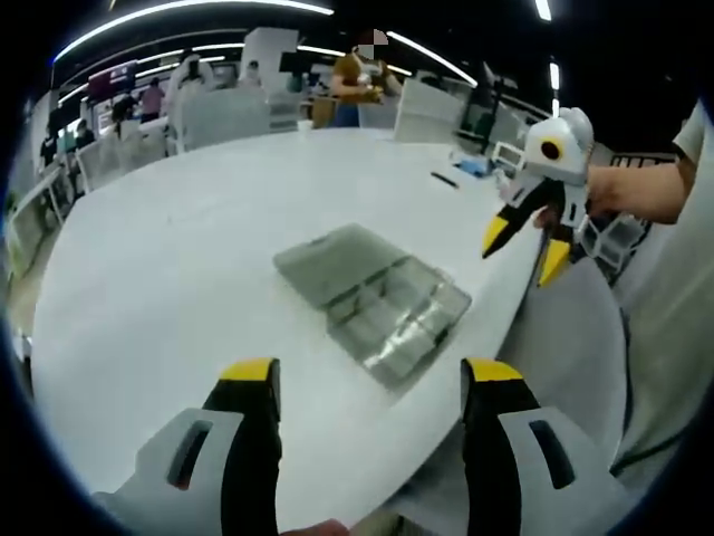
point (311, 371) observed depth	23.7 centimeters.
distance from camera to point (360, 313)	30.6 centimeters.
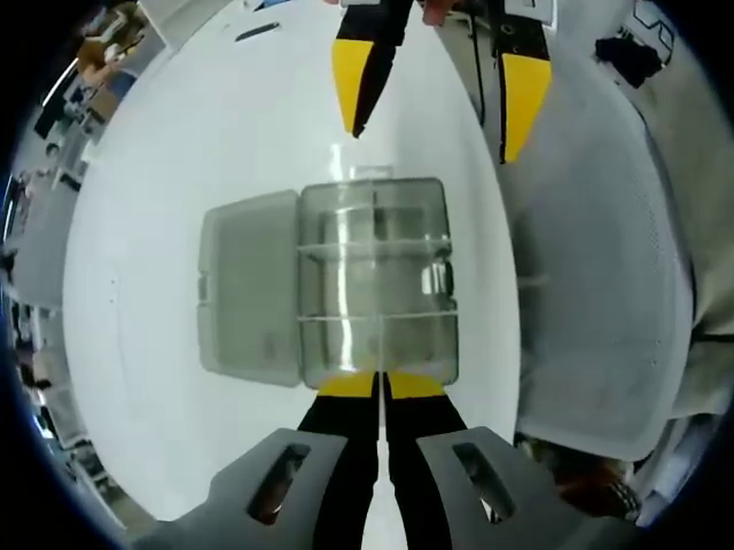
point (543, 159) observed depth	20.1 centimeters.
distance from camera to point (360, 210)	22.9 centimeters.
